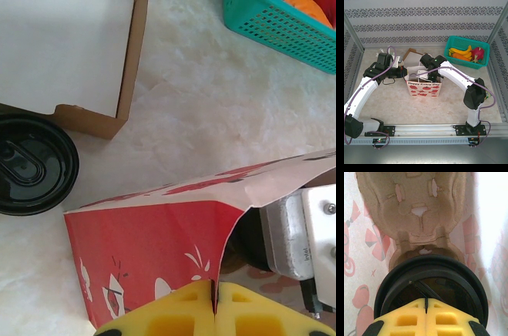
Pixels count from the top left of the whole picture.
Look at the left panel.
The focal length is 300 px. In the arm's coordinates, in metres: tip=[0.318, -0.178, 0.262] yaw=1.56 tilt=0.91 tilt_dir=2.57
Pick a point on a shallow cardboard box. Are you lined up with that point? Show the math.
Shallow cardboard box: pixel (48, 54)
Going straight down, the gripper lands at: (140, 289)
Offset right in the image ≈ -0.052 m
Offset up in the image ≈ 0.222 m
Image right, in the arm's axes = (cos(yaw), sin(yaw)) = (cos(1.56), sin(1.56)) = (0.011, 1.000)
Image up, in the arm's axes = (-sin(yaw), cos(yaw)) = (-1.000, 0.011)
Move = offset right · image right + offset up · image up = -0.052 · (0.011, 1.000) + 0.222 · (-1.000, 0.011) = (-0.223, -0.050) m
Goal = tip + move = (0.318, -0.178) + (-0.223, -0.050) = (0.095, -0.228) m
Length of the move = √((-0.223)² + (-0.050)²) = 0.229 m
Lined up (within 0.02 m)? 0.229 ≥ 0.02, so no
